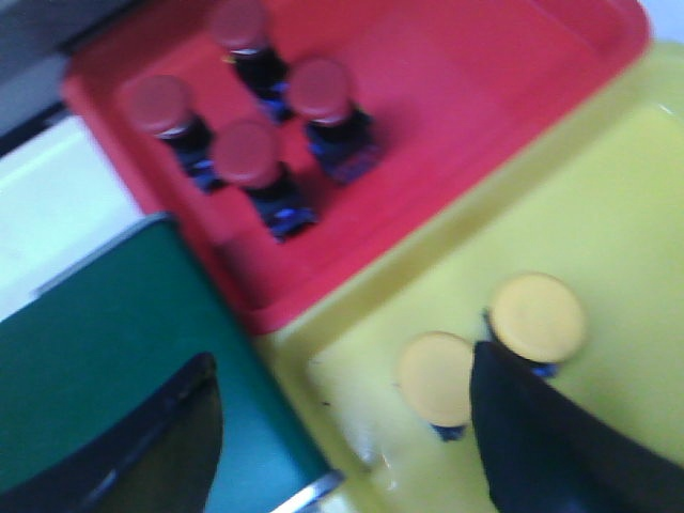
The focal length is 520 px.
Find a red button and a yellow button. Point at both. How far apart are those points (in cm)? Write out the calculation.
Red button: at (246, 149), depth ≈ 27.0 cm
Yellow button: at (435, 362), depth ≈ 22.4 cm
Gap across the image ≈ 13.4 cm
Depth gap = 27.0 - 22.4 = 4.6 cm
Distance = √(gap across the image² + depth gap²) = √(13.4² + 4.6²) = 14.2 cm
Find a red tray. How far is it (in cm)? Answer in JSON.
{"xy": [464, 79], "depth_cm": 35.7}
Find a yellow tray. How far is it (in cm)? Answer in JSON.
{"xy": [585, 208], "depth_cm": 31.5}
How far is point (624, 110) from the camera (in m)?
0.328
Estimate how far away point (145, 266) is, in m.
0.263
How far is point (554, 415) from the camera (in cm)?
8.3
